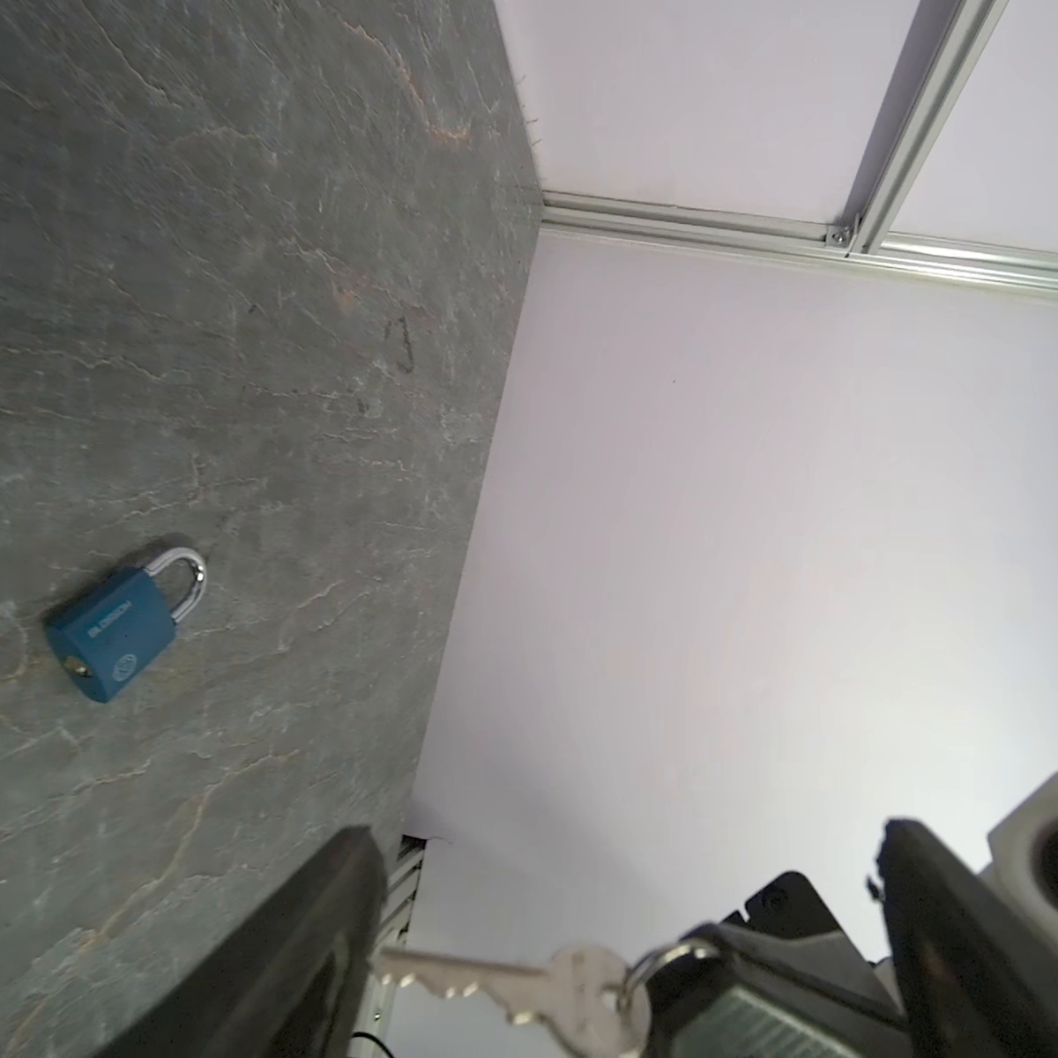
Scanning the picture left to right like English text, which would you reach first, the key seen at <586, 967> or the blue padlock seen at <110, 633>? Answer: The blue padlock.
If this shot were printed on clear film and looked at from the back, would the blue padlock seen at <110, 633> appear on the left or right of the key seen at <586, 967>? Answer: Right.
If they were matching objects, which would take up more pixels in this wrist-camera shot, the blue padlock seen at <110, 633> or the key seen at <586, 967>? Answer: The key.
